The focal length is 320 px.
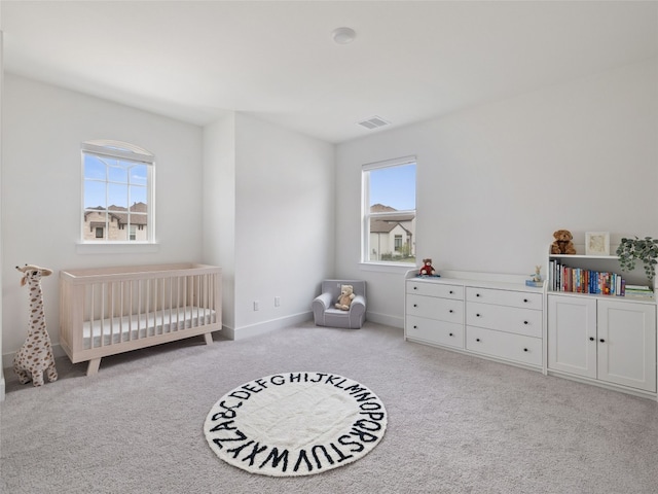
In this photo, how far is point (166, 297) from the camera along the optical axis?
12.1ft

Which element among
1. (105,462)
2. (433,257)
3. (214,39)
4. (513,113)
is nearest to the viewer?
(105,462)

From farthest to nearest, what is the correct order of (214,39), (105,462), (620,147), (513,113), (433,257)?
(433,257) > (513,113) > (620,147) > (214,39) > (105,462)

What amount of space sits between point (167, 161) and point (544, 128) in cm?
395

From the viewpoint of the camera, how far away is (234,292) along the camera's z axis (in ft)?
11.8

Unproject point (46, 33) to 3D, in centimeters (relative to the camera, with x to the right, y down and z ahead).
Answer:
(-191, -144, 220)

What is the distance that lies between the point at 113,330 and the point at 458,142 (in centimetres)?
385

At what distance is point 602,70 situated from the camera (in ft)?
8.83

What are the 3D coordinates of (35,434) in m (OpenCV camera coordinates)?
(-1.65, 1.06, 1.83)

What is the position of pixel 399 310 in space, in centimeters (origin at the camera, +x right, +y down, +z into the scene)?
(90, 80, 412)

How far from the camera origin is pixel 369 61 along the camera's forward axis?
2.54 meters

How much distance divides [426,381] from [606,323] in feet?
4.56

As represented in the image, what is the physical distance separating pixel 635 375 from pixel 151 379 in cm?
360

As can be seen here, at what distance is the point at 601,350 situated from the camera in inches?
95.6

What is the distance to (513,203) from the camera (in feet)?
10.6

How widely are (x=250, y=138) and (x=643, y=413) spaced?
13.3 feet

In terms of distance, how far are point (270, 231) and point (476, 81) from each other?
2.61 m

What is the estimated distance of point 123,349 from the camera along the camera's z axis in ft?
9.20

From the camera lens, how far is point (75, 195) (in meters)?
3.11

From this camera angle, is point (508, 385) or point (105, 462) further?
point (508, 385)

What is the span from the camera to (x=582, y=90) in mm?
2828

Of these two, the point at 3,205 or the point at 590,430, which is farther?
the point at 3,205

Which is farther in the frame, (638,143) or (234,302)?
(234,302)
